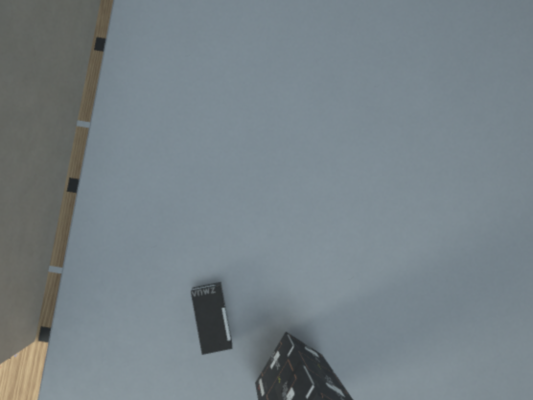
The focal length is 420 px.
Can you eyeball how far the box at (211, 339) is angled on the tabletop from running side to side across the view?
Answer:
79°
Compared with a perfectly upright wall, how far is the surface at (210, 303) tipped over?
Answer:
90°
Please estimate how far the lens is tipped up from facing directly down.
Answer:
6°
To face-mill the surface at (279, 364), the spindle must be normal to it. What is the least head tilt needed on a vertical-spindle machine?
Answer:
90°
